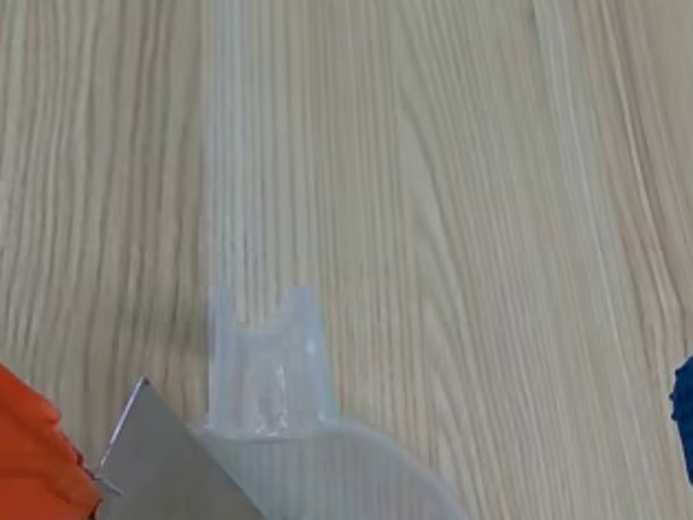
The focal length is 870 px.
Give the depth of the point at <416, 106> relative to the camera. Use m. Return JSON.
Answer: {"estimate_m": 0.351}
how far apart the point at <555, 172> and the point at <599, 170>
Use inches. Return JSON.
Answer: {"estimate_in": 0.8}
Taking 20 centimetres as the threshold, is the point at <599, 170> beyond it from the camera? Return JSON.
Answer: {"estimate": true}
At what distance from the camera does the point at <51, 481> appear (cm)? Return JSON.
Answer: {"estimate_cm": 9.3}
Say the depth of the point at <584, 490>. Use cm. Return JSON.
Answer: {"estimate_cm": 29.0}
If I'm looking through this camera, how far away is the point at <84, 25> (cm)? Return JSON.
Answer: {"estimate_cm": 34.2}
